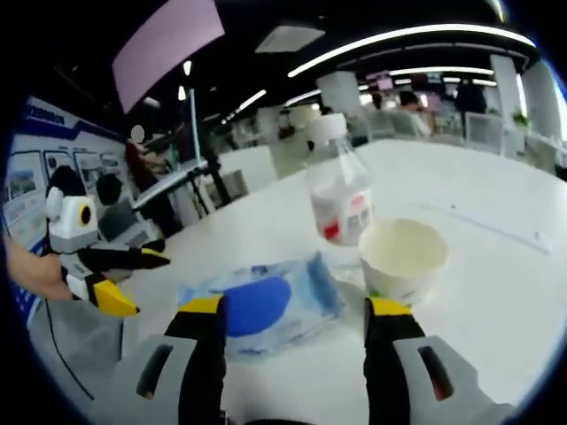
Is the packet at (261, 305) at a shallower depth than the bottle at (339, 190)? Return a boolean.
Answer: false
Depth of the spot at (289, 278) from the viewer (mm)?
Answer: That's 221 mm.
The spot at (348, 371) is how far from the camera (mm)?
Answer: 113 mm, roughly.
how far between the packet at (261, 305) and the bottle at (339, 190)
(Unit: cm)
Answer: Close to 14.7 cm.
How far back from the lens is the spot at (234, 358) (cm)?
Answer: Estimated at 14.5 cm.
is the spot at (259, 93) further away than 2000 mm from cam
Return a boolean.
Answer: true
